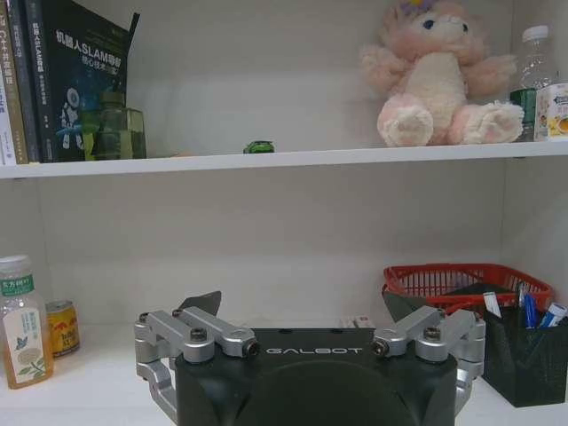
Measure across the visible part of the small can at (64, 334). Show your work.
True size: about 9.8 cm
Edge pixels: (59, 301), (67, 353)
Apparent size = sqrt((67 - 59)^2 + (353 - 301)^2) = 53 px
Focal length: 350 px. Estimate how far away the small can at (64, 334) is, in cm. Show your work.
Distance from the camera = focal length * true size / apparent size = 350 * 9.8 / 53 = 64.7 cm
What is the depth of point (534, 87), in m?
0.537
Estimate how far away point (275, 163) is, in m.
0.465
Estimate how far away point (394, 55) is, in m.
0.570
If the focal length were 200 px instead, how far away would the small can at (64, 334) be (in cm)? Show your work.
Distance from the camera = focal length * true size / apparent size = 200 * 9.8 / 53 = 37.0 cm
